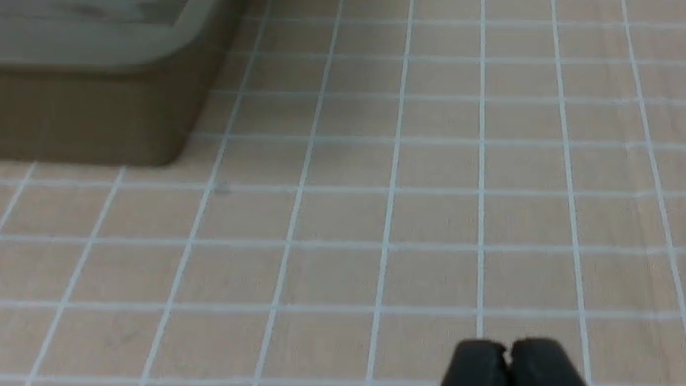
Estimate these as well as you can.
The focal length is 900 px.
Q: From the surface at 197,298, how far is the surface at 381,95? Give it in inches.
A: about 6.8 inches
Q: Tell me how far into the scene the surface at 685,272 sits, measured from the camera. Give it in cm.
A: about 42.5 centimeters
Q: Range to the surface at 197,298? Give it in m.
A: about 0.441 meters
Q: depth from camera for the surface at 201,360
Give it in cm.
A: about 41.4 centimeters
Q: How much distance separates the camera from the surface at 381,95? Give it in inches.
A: about 21.3 inches
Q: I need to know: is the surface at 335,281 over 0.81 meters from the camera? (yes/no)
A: no
